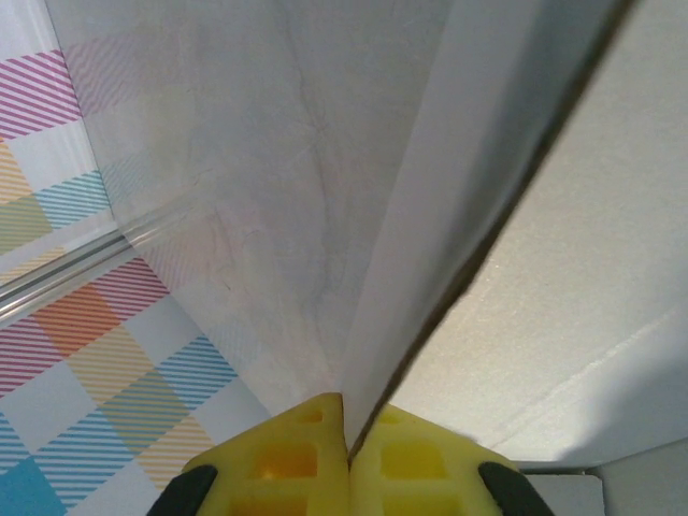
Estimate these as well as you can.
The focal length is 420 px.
Verify: the point at [564, 235] has smaller depth from the camera than the point at [632, 415].
A) Yes B) No
Answer: A) Yes
Estimate the camera's range to the point at [201, 372].
A) 64 centimeters B) 121 centimeters
Answer: A) 64 centimeters
Check: the point at [651, 415] nearer than 10 centimeters to camera?
A) No B) Yes
Answer: A) No
Quick one: depth of the point at [454, 47]?
A) 26 centimeters B) 52 centimeters C) 13 centimeters
Answer: C) 13 centimeters
Estimate the distance from the camera to the point at [158, 414].
A) 16 centimeters B) 59 centimeters C) 31 centimeters
Answer: B) 59 centimeters
Range to the point at [663, 165]?
A) 5 centimeters B) 10 centimeters
Answer: B) 10 centimeters
I need the actual distance from the point at [454, 47] to the point at [632, 415], not the on-screen one.
A) 21 centimeters B) 14 centimeters
Answer: B) 14 centimeters
Can you measure the point at [564, 235] to the point at [158, 414]?
A) 61 centimeters B) 32 centimeters C) 17 centimeters
Answer: A) 61 centimeters
